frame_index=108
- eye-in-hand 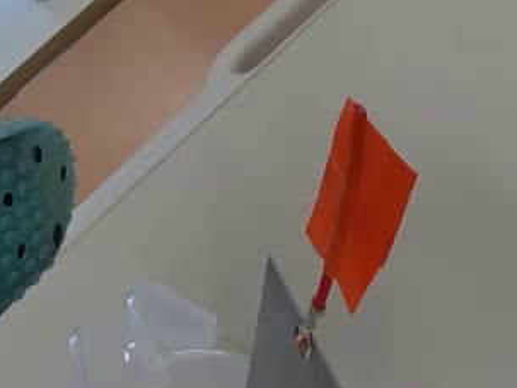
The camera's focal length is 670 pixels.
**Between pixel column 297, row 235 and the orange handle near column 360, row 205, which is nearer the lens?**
the orange handle near column 360, row 205

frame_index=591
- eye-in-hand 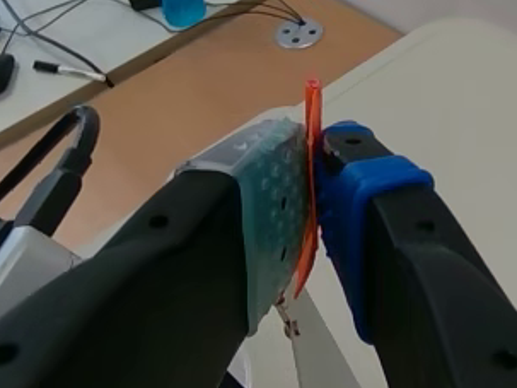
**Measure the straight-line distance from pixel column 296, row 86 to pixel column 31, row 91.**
about 40.6 centimeters

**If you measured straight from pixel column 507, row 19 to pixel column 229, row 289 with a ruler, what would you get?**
about 77.7 centimeters

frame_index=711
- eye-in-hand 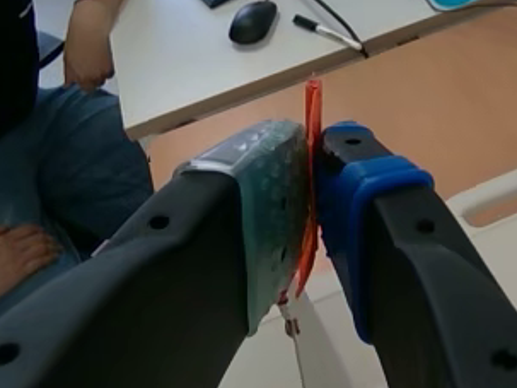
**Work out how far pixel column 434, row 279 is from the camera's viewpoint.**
about 7.7 centimeters

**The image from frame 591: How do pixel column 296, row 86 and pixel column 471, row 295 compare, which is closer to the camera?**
pixel column 471, row 295

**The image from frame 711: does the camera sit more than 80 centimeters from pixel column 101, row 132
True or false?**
true

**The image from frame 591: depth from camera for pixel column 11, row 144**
about 102.0 centimeters

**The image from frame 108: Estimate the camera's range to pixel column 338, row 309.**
about 28.3 centimeters

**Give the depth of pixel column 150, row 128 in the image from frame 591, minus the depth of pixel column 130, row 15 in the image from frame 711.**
-17.9 centimeters

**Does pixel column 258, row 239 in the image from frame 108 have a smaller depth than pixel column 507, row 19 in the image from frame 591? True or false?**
true

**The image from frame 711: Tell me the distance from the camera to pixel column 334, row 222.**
about 11.3 centimeters

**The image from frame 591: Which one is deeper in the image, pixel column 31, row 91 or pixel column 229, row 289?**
pixel column 31, row 91

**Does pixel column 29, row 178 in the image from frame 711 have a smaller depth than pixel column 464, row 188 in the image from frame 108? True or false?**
false

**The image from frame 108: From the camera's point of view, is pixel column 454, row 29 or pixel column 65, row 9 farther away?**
pixel column 65, row 9

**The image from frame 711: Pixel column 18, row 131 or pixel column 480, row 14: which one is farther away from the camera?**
pixel column 18, row 131

